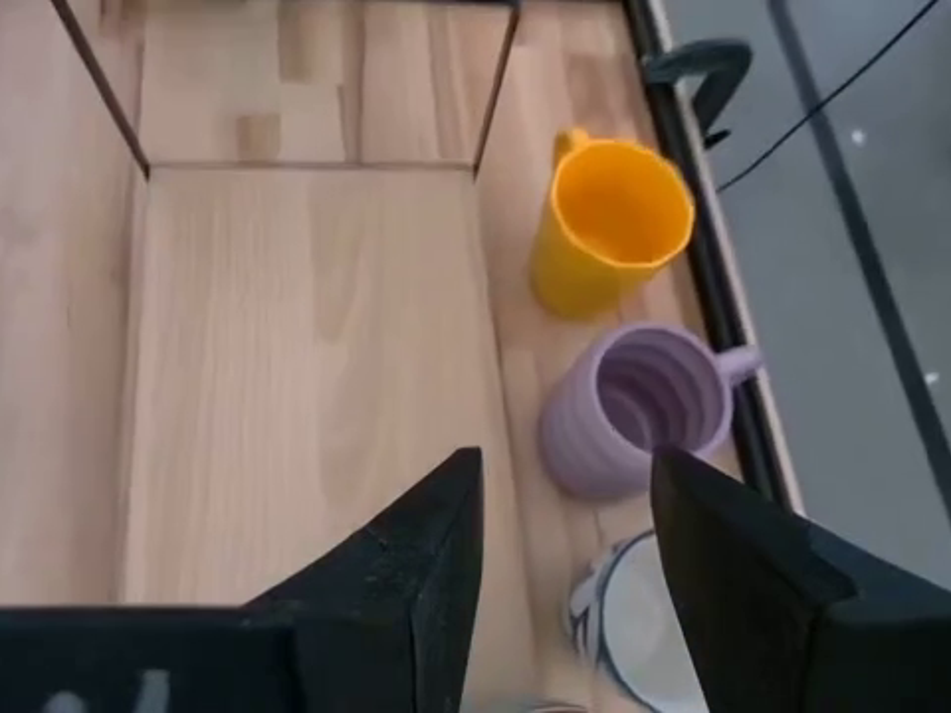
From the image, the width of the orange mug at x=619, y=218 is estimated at 9 centimetres.
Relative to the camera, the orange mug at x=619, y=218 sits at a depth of 43 centimetres.
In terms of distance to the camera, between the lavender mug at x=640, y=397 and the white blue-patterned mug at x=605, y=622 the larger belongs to the lavender mug.
